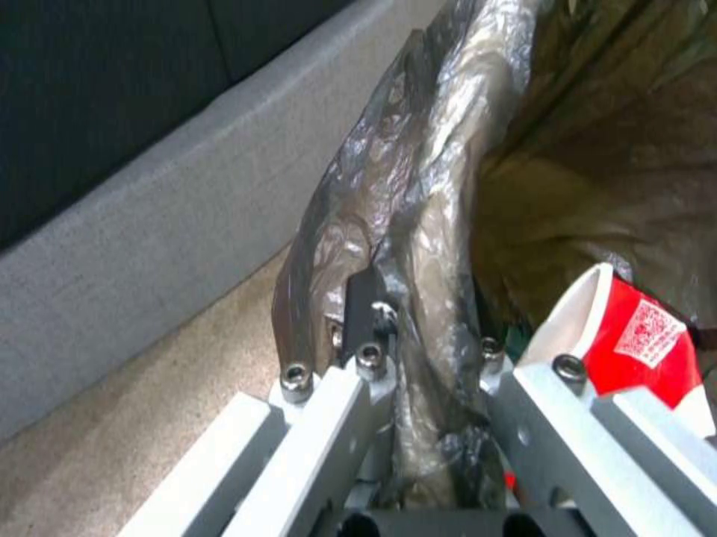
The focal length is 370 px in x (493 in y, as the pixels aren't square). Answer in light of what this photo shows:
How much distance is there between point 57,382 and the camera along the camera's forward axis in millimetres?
417

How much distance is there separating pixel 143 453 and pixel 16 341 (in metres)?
0.15

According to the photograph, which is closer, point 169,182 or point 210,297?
point 169,182

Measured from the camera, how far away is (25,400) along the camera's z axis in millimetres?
404

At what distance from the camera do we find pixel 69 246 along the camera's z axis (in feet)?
1.12

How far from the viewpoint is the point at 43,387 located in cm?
40.9

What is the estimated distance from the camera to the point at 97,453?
1.395 ft

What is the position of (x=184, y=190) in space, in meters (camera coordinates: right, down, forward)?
(-0.187, -0.065, 0.391)

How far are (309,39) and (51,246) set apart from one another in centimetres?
32.4

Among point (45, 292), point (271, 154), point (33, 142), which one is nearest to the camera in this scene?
point (33, 142)

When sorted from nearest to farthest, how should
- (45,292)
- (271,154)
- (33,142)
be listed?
(33,142) < (45,292) < (271,154)

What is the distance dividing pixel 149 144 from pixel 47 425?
297 millimetres

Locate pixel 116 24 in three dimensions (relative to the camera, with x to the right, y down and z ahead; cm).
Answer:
(-20.0, -15.3, 29.8)

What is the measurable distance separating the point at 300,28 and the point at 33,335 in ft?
1.27

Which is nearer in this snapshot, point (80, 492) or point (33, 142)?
point (33, 142)

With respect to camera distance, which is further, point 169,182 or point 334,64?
point 334,64

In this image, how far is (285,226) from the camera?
0.52 metres

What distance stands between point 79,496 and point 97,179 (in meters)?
0.28

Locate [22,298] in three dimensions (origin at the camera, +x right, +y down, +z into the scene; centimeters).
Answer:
(-31.7, 2.0, 33.9)

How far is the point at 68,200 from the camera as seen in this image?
32.5 centimetres

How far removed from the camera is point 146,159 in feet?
1.18

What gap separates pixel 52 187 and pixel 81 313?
0.393 ft

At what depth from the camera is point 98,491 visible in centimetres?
40.8
